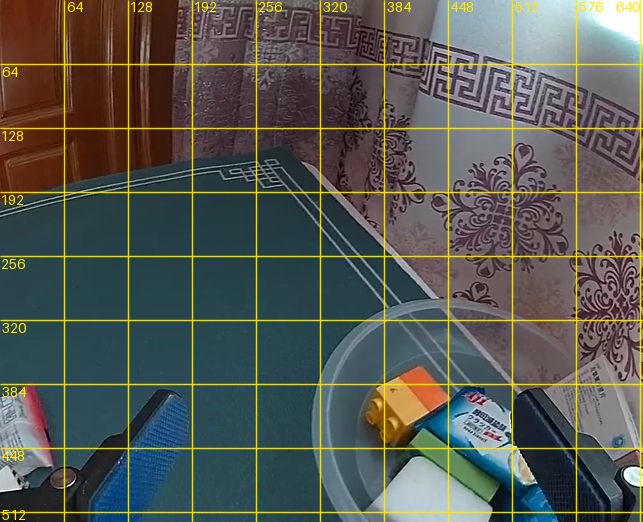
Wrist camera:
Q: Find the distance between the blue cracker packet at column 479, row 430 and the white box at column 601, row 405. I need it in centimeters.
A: 9.5
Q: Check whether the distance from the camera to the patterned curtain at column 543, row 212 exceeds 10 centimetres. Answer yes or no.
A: Yes
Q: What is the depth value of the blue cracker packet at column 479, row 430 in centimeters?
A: 20.8
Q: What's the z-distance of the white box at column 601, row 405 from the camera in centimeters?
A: 20.5
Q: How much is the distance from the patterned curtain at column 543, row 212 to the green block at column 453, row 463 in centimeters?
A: 25.1
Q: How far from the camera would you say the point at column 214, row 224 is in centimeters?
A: 39.8
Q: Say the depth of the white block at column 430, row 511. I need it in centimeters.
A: 17.0
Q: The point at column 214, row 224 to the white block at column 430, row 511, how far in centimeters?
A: 32.7
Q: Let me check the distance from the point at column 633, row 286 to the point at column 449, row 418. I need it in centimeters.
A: 18.3
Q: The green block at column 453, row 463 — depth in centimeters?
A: 19.5
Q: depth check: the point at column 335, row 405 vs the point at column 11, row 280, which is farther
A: point at column 11, row 280
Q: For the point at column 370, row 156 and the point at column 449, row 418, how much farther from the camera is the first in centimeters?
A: 31.1
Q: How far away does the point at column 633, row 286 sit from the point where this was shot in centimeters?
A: 23.9
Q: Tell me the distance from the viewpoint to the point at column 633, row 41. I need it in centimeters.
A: 20.4
